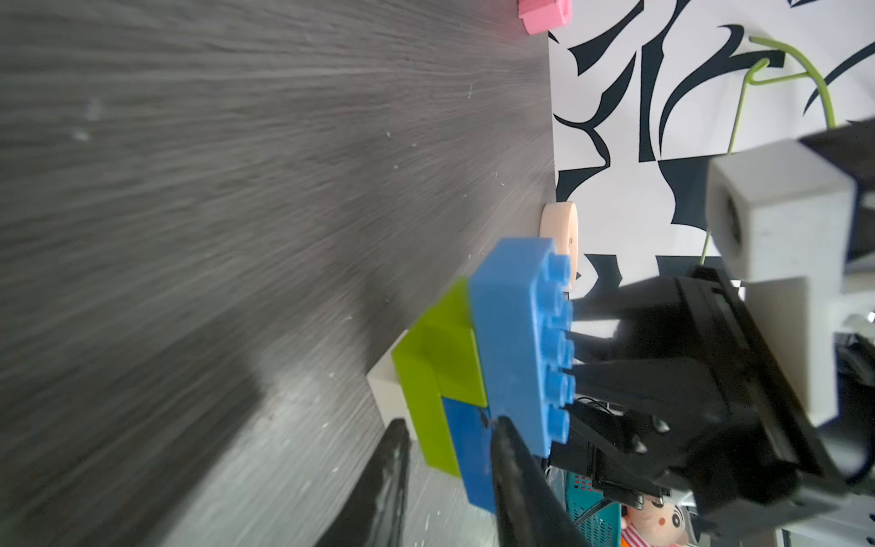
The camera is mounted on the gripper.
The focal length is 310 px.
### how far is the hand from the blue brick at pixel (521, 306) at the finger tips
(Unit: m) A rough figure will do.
0.05

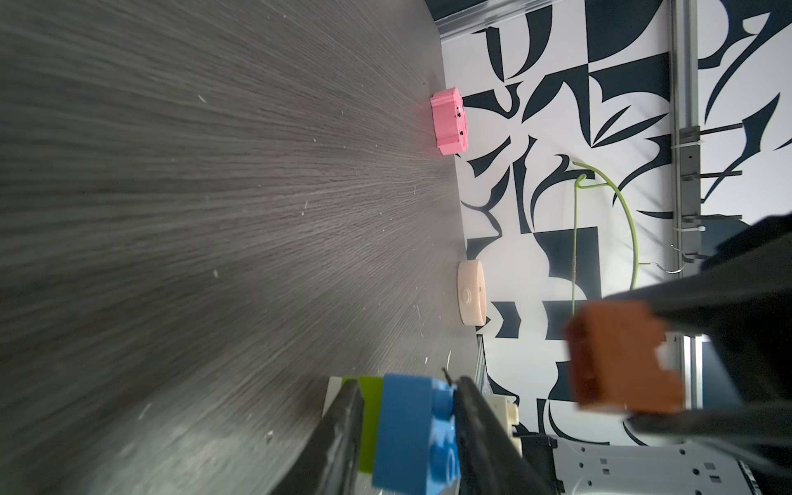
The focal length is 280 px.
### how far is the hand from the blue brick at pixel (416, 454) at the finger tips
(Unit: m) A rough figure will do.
0.02

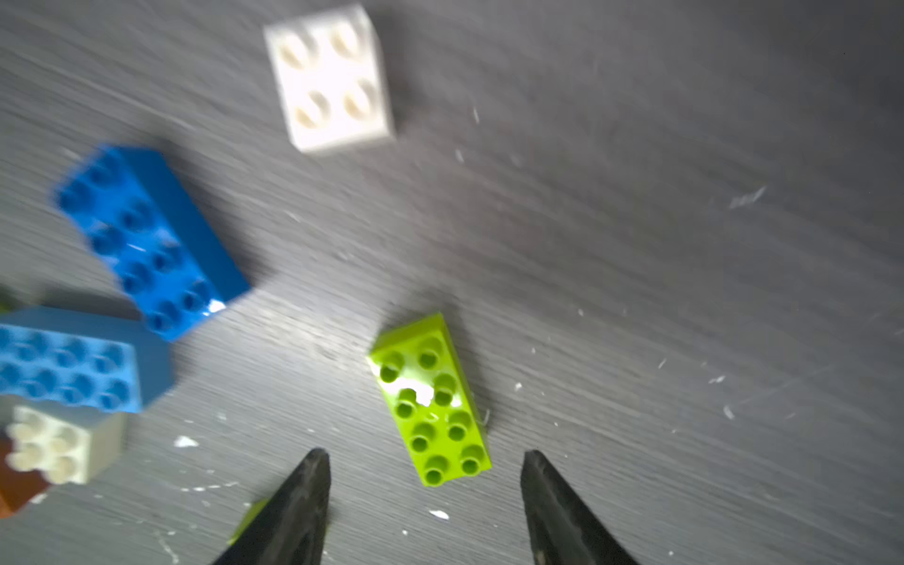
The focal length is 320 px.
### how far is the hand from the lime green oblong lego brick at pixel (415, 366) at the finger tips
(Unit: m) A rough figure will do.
0.04

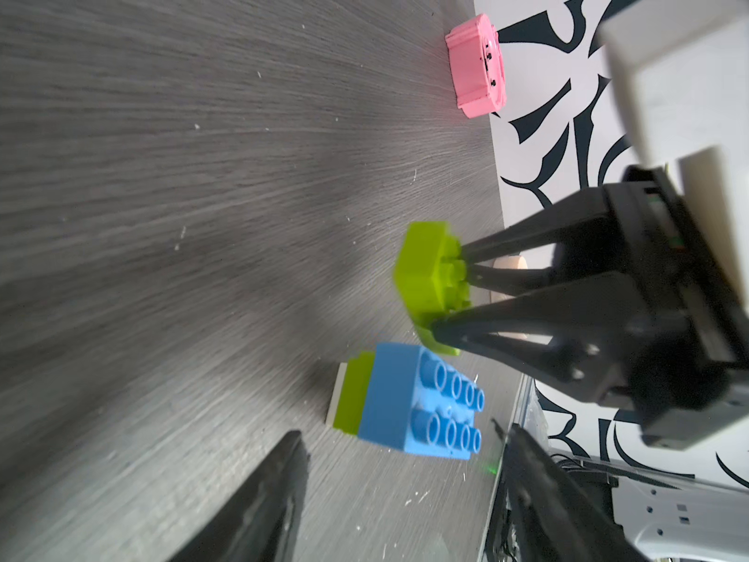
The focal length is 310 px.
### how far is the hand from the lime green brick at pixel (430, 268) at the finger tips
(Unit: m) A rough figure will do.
0.06

